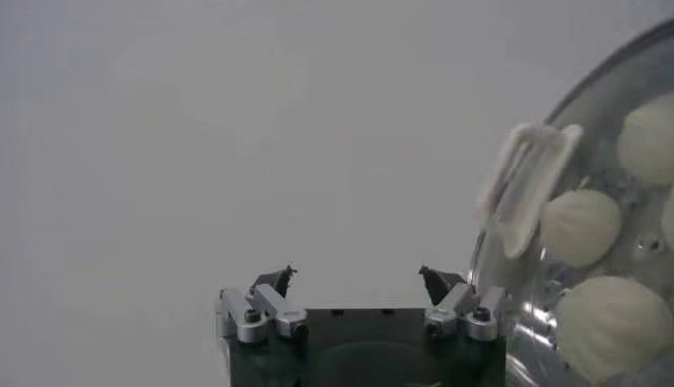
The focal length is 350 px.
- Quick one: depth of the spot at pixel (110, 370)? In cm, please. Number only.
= 56.8
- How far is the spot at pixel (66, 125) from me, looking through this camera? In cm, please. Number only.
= 55.5
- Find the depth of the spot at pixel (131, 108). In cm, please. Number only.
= 55.6
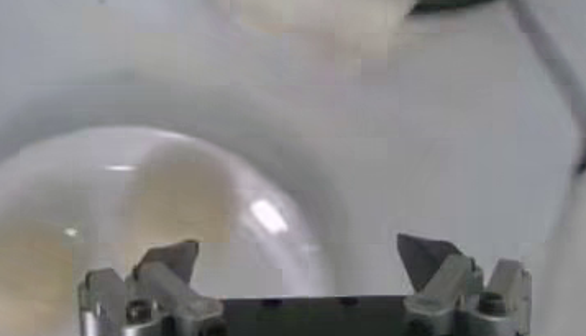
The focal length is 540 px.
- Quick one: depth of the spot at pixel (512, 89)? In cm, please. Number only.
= 48.4
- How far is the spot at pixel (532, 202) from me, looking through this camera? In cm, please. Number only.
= 48.4
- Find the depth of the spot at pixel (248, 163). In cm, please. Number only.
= 43.6
